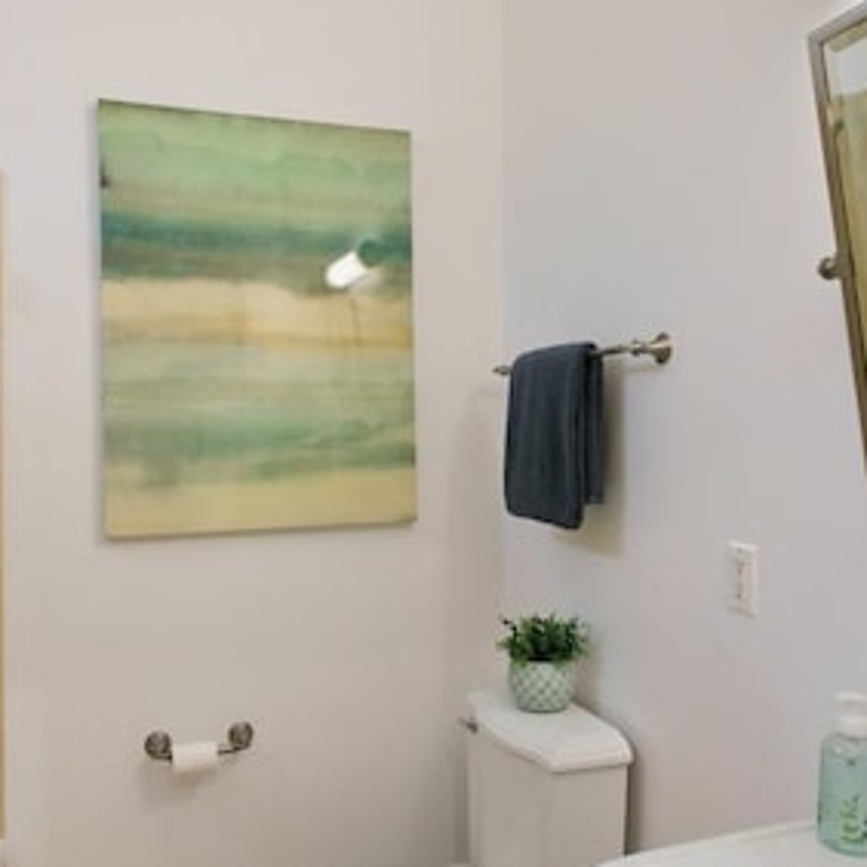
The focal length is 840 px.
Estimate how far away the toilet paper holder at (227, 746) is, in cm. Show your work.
Endpoints: (143, 748), (254, 736)
Physical size ~ 25.2 cm
Size in the image = sqrt((254 - 143)**2 + (748 - 736)**2) = 112 px
Depth = focal length * physical size / size in the image = 840 * 25.2 / 112 = 189.0 cm
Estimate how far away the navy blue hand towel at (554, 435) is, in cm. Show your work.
Endpoints: (563, 343), (563, 529)
Physical size ~ 36.7 cm
Size in the image = 529 - 343 = 186 px
Depth = focal length * physical size / size in the image = 840 * 36.7 / 186 = 165.7 cm
